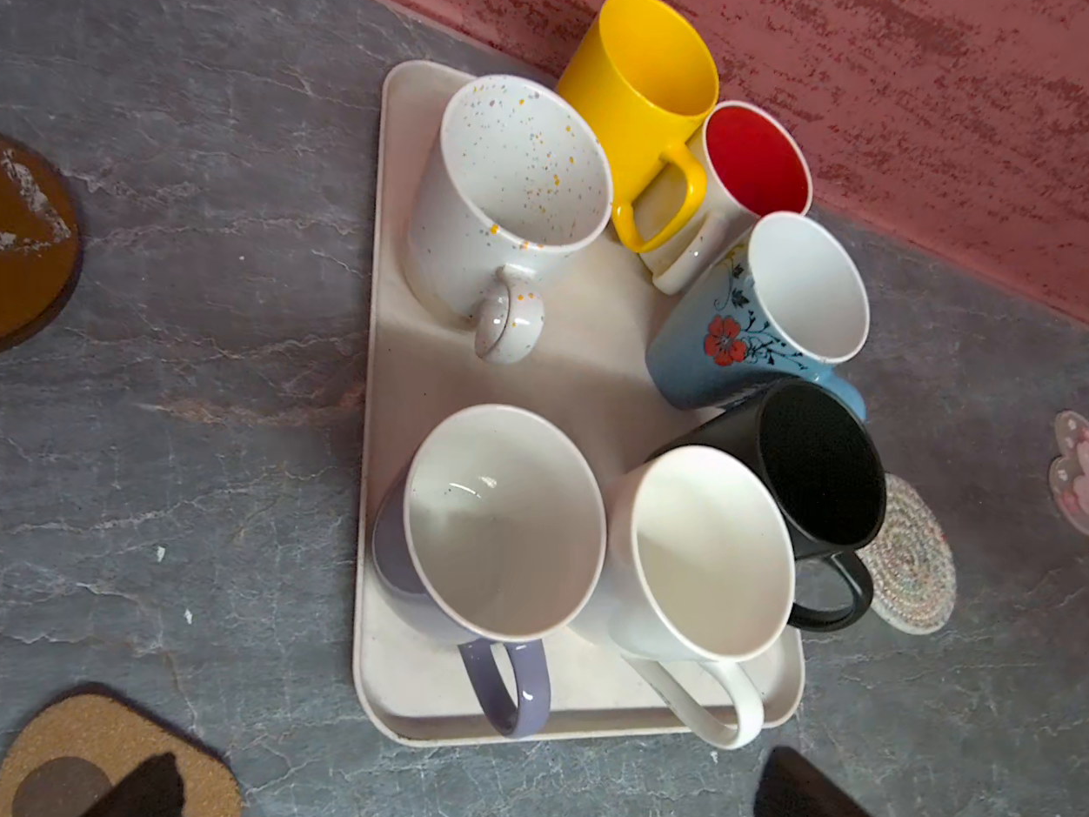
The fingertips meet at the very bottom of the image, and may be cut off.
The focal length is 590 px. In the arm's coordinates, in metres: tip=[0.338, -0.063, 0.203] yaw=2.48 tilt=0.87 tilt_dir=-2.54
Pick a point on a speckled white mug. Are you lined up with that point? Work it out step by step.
Speckled white mug: at (518, 186)
Going straight down, the gripper lands at: (320, 719)
Offset right in the picture: about 0.085 m
Offset up in the picture: about 0.262 m
Picture right, in the arm's axes = (cos(yaw), sin(yaw)) = (cos(2.48), sin(2.48)) = (-0.789, 0.614)
Picture up, in the arm's axes = (-sin(yaw), cos(yaw)) = (-0.614, -0.789)
Move = offset right * picture right + offset up * picture up = 0.085 * (-0.789, 0.614) + 0.262 * (-0.614, -0.789) = (-0.228, -0.155) m
New position = tip + move = (0.338, -0.063) + (-0.228, -0.155) = (0.110, -0.218) m
Length of the move = sqrt((-0.228)^2 + (-0.155)^2) = 0.276 m
Lined up (within 0.02 m)? 0.276 >= 0.02, so no
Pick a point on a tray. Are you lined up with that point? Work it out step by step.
Tray: at (583, 382)
Going straight down, the gripper lands at: (320, 719)
Offset right in the picture: about 0.147 m
Offset up in the picture: about 0.178 m
Picture right, in the arm's axes = (cos(yaw), sin(yaw)) = (cos(2.48), sin(2.48)) = (-0.789, 0.614)
Picture up, in the arm's axes = (-sin(yaw), cos(yaw)) = (-0.614, -0.789)
Move = offset right * picture right + offset up * picture up = 0.147 * (-0.789, 0.614) + 0.178 * (-0.614, -0.789) = (-0.225, -0.050) m
New position = tip + move = (0.338, -0.063) + (-0.225, -0.050) = (0.113, -0.113) m
Length of the move = sqrt((-0.225)^2 + (-0.050)^2) = 0.230 m
Lined up (within 0.02 m)? 0.230 >= 0.02, so no
